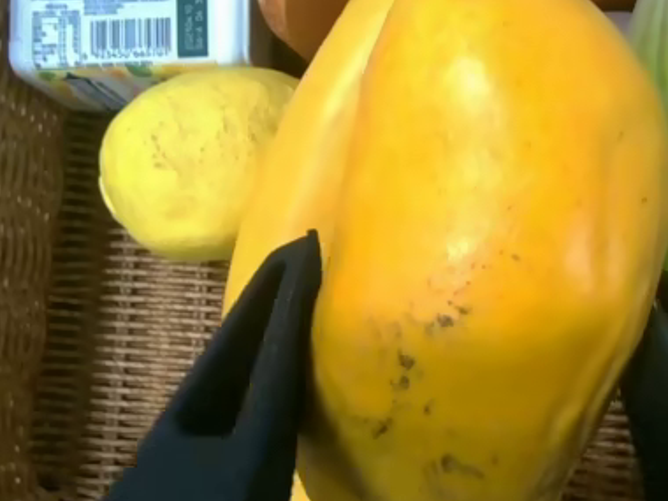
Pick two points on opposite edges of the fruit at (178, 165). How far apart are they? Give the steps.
Physical size ≈ 5.9 cm
Opposite edges: (147, 246), (216, 69)
Size in the image = √((216 − 147)² + (246 − 69)²) = 190 px
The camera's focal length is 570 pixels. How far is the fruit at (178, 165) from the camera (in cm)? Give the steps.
Distance from the camera = focal length × physical size ÷ size in the image = 570 × 5.9 ÷ 190 = 17.7 cm
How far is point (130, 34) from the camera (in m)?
0.189
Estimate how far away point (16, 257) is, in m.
0.204
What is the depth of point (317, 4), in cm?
17.6
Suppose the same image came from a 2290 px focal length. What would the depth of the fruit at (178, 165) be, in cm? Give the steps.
Distance from the camera = focal length × physical size ÷ size in the image = 2290 × 5.9 ÷ 190 = 71.1 cm
